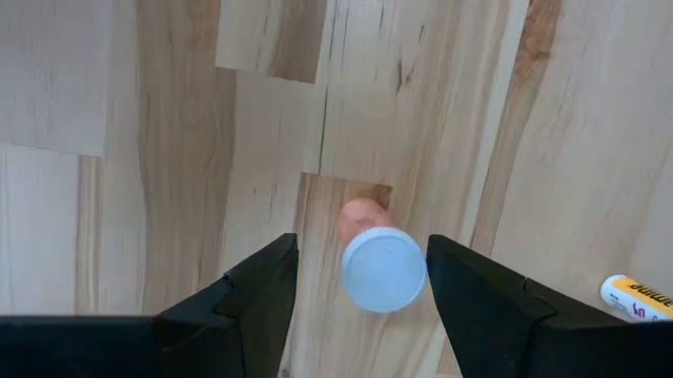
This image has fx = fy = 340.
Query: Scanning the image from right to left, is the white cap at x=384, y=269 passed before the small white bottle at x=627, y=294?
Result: no
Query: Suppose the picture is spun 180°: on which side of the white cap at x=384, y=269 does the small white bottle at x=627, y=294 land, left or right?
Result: left
